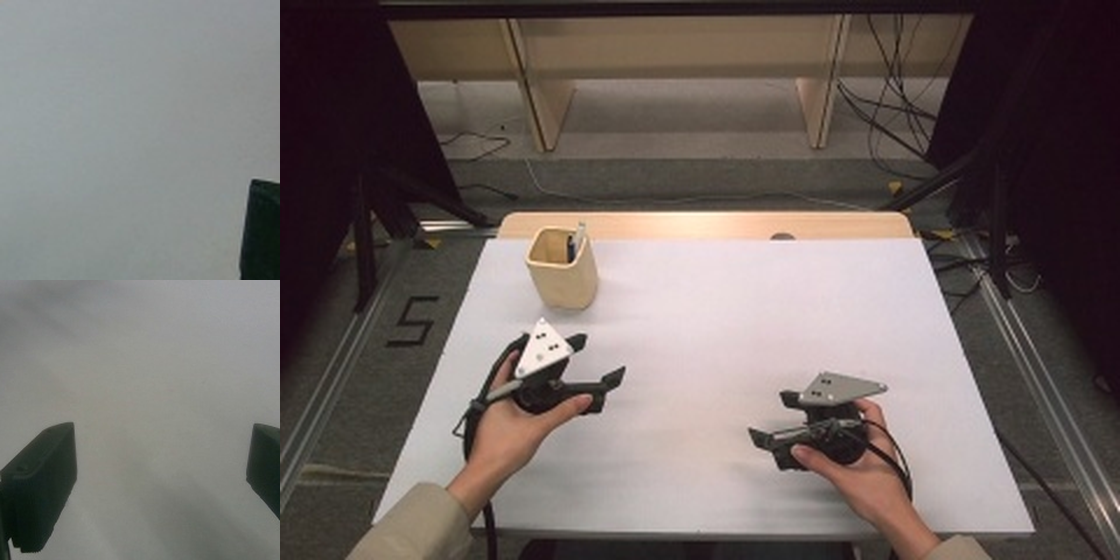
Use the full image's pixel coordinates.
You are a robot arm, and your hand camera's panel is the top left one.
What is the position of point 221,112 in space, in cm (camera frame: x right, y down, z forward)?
(5.3, -1.8, 31.8)

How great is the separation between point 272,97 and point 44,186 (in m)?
0.18

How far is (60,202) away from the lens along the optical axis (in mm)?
244

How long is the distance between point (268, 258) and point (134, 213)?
0.496 feet

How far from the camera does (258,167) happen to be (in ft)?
0.92

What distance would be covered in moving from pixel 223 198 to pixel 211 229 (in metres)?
0.02

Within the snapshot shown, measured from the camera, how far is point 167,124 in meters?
0.30

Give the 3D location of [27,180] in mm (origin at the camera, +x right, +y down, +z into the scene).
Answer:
(-66, 23, 254)

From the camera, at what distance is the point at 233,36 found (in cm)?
39.1

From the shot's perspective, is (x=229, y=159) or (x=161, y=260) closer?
(x=161, y=260)

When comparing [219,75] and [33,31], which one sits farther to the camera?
[33,31]

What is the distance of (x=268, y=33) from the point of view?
397 millimetres

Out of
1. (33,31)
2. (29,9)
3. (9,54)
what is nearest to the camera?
(9,54)

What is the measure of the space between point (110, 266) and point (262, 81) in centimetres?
19.6

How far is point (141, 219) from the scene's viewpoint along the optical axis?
241 mm

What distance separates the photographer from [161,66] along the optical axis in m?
0.35

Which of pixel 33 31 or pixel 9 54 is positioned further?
pixel 33 31

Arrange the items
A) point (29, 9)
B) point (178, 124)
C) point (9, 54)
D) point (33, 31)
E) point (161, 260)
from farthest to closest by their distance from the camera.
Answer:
point (29, 9), point (33, 31), point (9, 54), point (178, 124), point (161, 260)

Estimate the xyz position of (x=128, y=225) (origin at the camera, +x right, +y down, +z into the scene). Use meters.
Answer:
(-0.007, 0.045, 0.237)

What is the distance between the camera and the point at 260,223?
9.8 cm

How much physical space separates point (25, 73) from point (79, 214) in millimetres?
143

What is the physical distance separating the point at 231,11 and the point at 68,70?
0.16 meters

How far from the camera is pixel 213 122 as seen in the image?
12.19 inches
